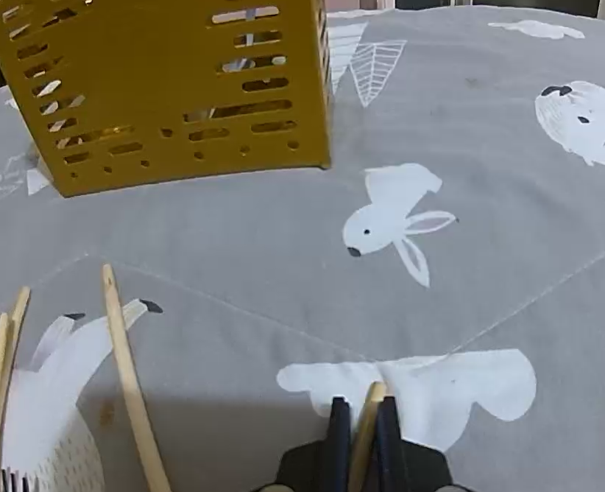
The estimated depth of the spot at pixel (385, 368) from the camera is 13.2 cm.
The distance from the camera to the spot at pixel (448, 233) comes out to 16.6 cm.
Checking the spot at pixel (230, 393) against the spot at pixel (45, 280), the one with less depth is the spot at pixel (230, 393).
The spot at pixel (286, 351) sits 14.2 cm from the camera.
Along the camera's viewing axis, the spot at pixel (6, 75) is 17.6 cm out.
